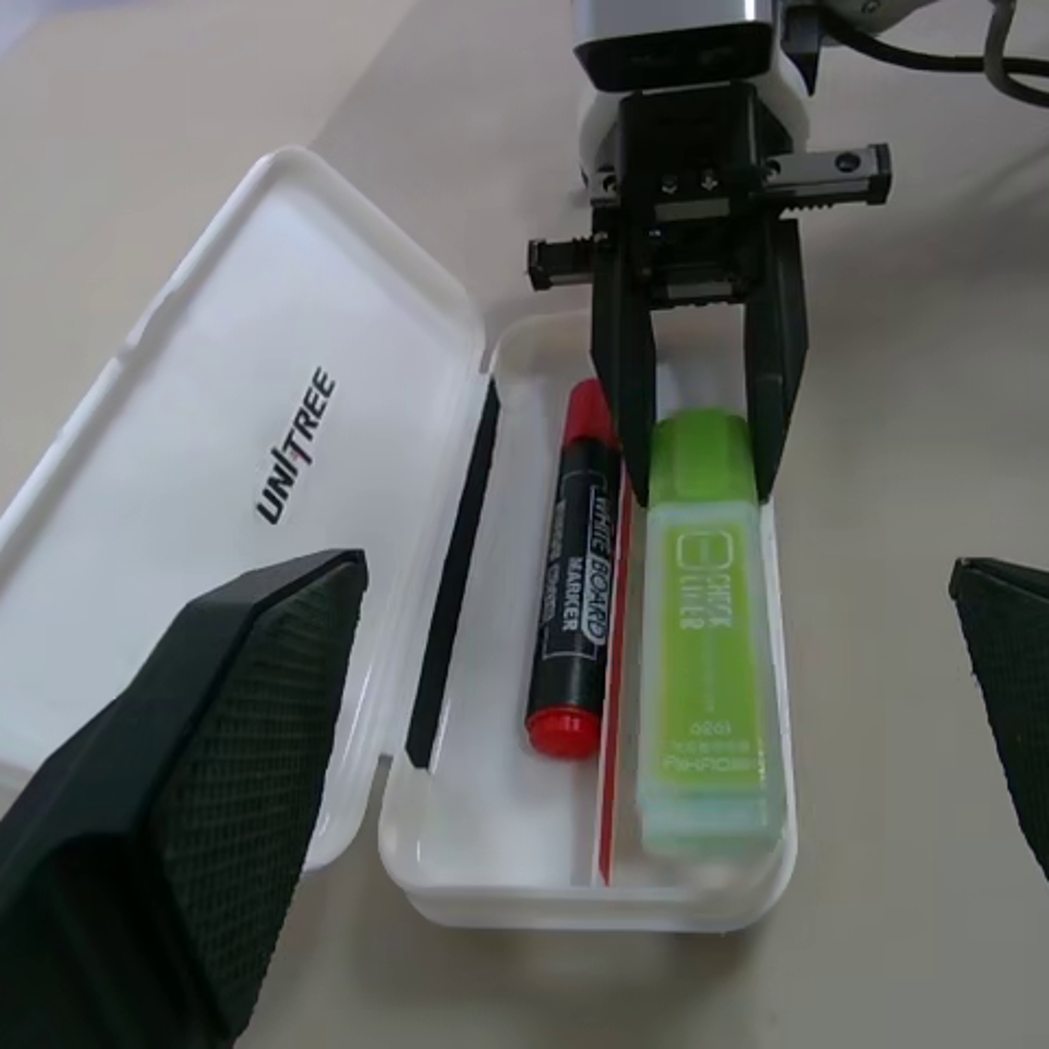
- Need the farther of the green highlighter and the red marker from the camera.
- The red marker.
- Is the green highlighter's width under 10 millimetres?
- No.
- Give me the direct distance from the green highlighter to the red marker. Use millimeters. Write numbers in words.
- Forty-nine millimetres.
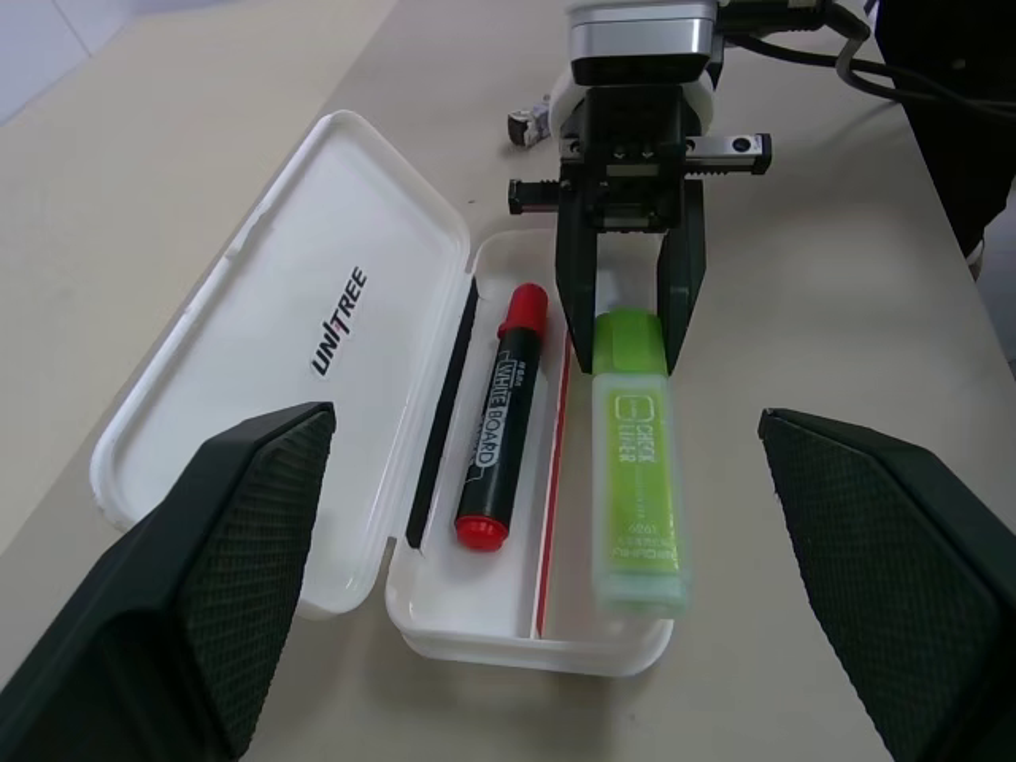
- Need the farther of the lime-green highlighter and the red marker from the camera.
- The red marker.
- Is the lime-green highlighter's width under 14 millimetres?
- No.
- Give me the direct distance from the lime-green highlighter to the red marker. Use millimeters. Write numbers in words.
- Sixty-one millimetres.
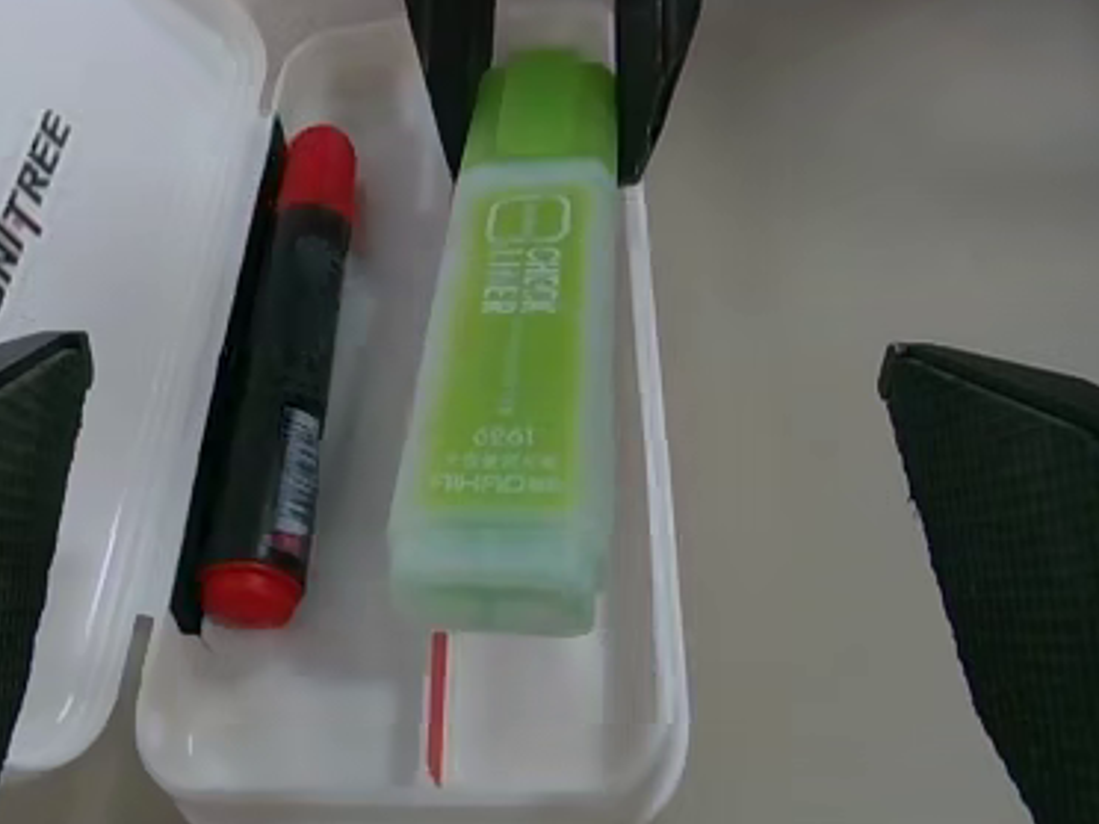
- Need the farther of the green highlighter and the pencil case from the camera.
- The pencil case.
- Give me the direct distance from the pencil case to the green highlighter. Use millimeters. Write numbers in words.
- One hundred three millimetres.
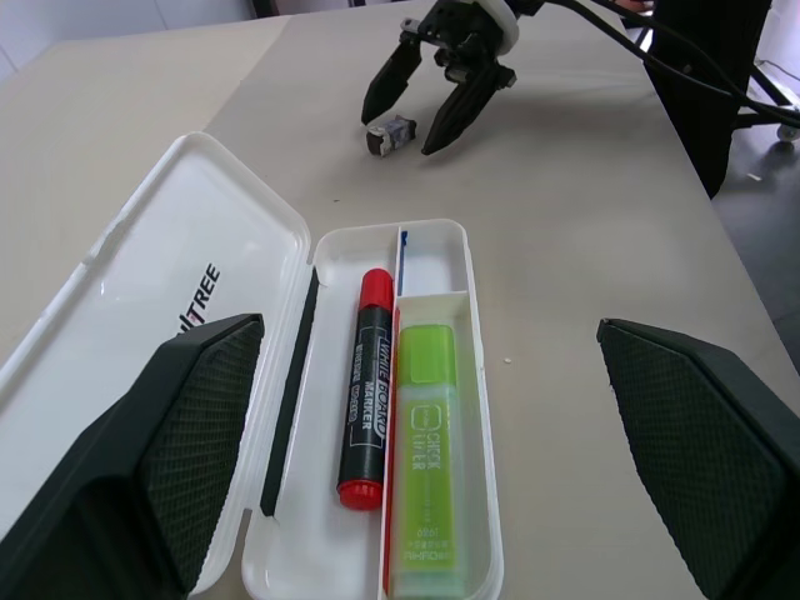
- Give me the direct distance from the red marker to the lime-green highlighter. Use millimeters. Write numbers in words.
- Forty-three millimetres.
